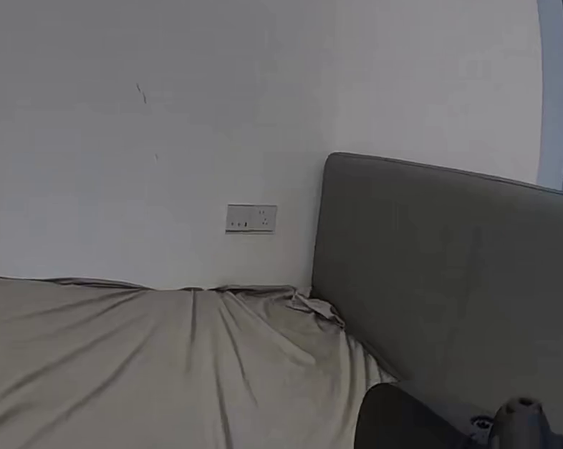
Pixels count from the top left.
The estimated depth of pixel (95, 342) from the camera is 0.90 m.
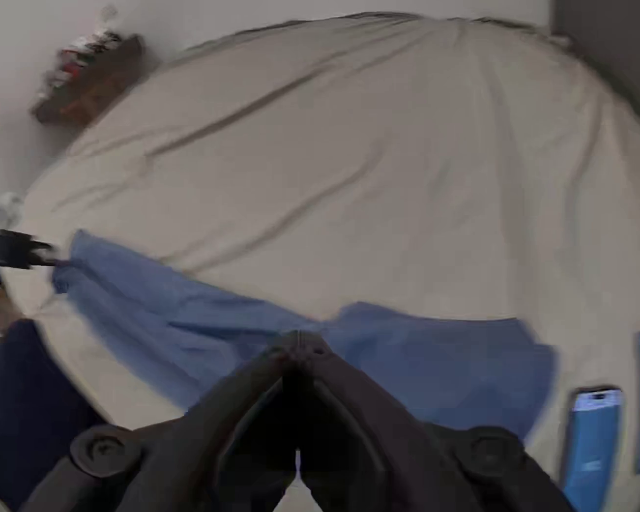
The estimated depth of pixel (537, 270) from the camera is 0.26 m.
